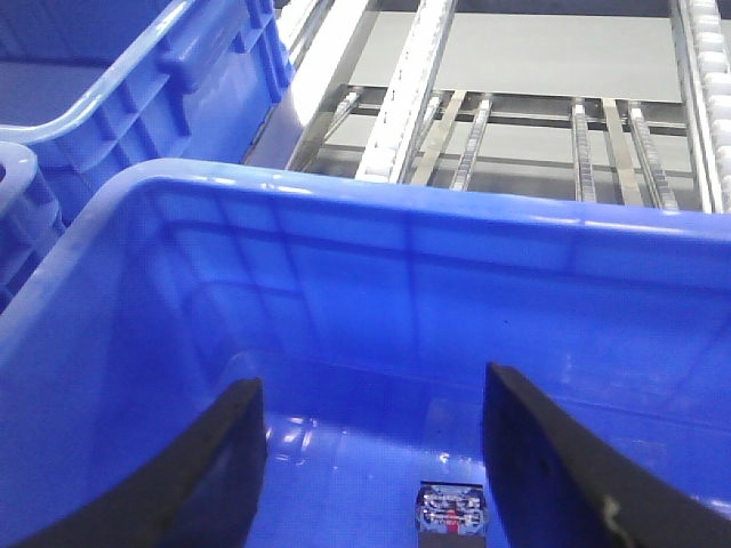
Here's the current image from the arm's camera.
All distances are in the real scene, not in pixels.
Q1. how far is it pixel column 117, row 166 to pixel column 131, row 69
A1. Roughly 2.3in in a straight line.

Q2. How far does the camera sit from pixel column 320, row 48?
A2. It's 24.3in away.

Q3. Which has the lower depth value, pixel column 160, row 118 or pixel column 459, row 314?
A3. The nearer one is pixel column 459, row 314.

